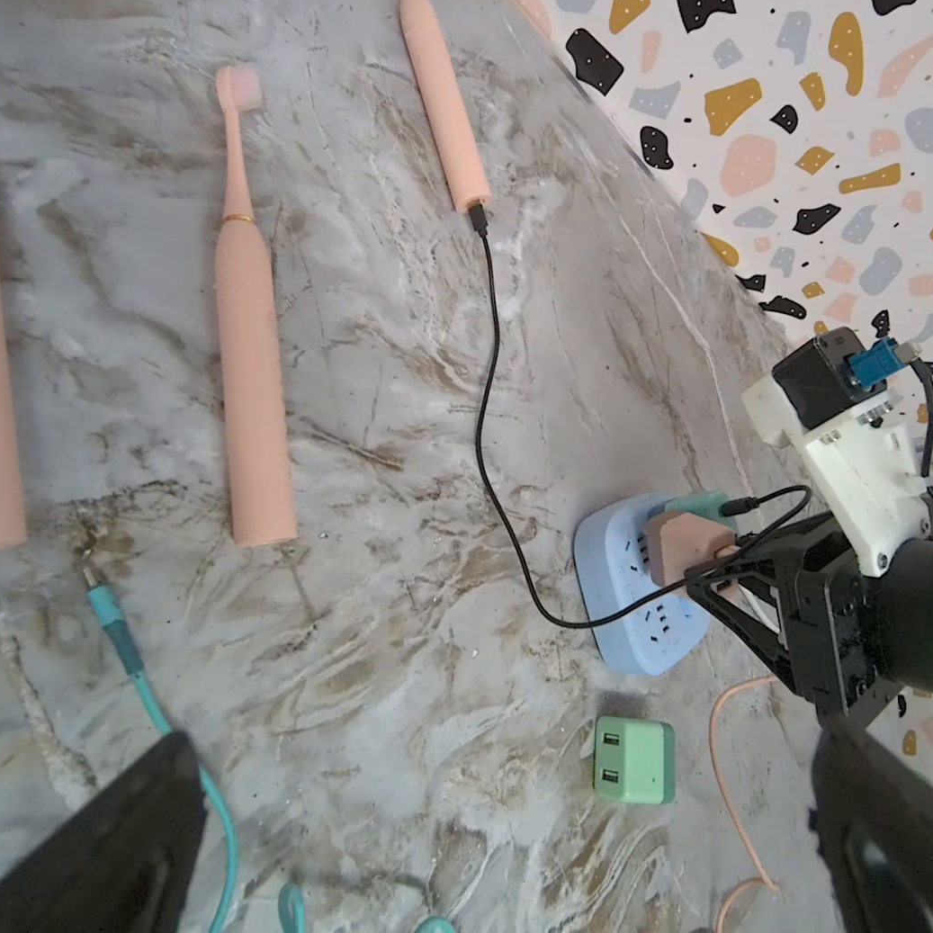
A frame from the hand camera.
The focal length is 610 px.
| the toothbrush at x=438, y=89 left-right offset relative to the gripper | 37 millimetres left. |
| wrist image vertical delta from the gripper's centerline to the toothbrush at x=438, y=89 | 87 millimetres up. |
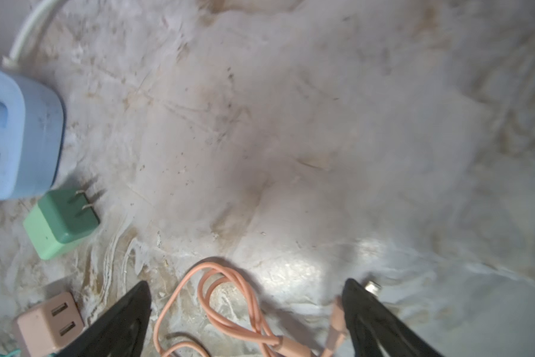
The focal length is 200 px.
| the pink adapter at x=47, y=324 left-right offset relative to the gripper | 174 millimetres left. |
| wrist image vertical delta from the gripper's centerline to the pink adapter at x=47, y=324 | 96 millimetres down. |
